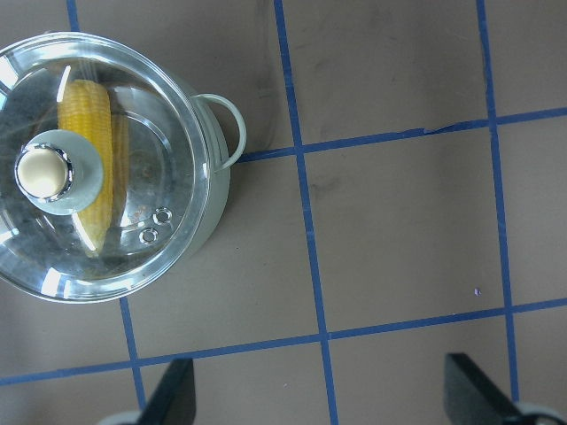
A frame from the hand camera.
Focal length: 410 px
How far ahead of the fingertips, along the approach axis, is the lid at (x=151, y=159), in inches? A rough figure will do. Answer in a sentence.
Along the gripper's pointing direction, the lid at (x=151, y=159) lies ahead of the fingertips by 11 in.
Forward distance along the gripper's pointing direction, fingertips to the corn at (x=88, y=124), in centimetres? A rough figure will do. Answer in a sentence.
Only counting the approach direction, the corn at (x=88, y=124) is forward of the fingertip plane by 25 cm.
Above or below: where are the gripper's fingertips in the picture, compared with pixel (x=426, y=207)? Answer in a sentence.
In the picture, the gripper's fingertips are below pixel (x=426, y=207).
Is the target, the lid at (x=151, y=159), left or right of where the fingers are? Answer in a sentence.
The lateral correction needed for the lid at (x=151, y=159) is to the left.
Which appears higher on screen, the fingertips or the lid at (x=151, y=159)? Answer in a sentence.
In the frame, the lid at (x=151, y=159) appears higher than the fingertips.
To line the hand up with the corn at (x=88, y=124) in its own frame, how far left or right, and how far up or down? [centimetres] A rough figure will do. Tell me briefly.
You'd move 21 cm to the left and 12 cm up.
